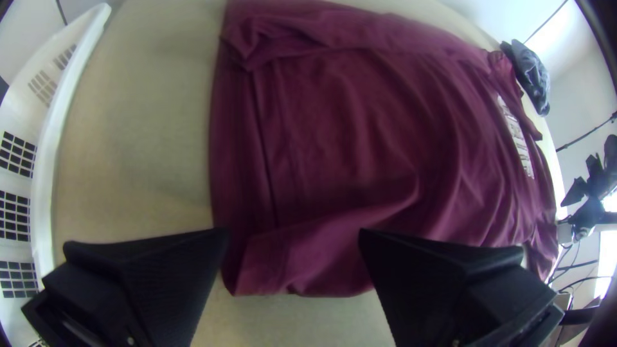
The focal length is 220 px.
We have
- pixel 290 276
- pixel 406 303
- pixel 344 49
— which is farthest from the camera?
pixel 344 49

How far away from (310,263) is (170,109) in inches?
5.94

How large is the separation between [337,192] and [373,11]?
0.28 meters

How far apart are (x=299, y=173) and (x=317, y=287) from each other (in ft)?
0.25

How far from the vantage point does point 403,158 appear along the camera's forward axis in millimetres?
165

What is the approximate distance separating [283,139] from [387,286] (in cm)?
11.5

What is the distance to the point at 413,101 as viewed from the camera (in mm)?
187

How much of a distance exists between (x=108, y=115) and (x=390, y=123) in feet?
0.82

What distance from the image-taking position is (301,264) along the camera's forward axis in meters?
0.12

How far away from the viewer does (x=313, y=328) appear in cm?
12.4

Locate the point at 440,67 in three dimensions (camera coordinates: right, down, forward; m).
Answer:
(0.195, -0.146, 0.219)

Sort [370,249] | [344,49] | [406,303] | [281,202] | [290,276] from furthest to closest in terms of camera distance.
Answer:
[344,49] → [281,202] → [290,276] → [370,249] → [406,303]

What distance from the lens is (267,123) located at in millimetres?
155

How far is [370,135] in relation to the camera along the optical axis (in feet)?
0.55

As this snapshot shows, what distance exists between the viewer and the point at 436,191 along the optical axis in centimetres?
15.7

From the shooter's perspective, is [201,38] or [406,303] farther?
[201,38]

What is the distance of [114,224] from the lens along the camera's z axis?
0.390 feet

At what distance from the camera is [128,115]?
0.464ft

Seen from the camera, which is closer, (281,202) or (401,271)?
(401,271)

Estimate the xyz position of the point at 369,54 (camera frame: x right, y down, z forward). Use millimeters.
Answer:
(79, -128, 195)

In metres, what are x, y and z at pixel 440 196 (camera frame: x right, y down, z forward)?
(0.121, 0.015, 0.152)

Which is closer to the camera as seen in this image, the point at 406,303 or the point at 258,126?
the point at 406,303

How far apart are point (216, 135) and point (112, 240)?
0.365ft
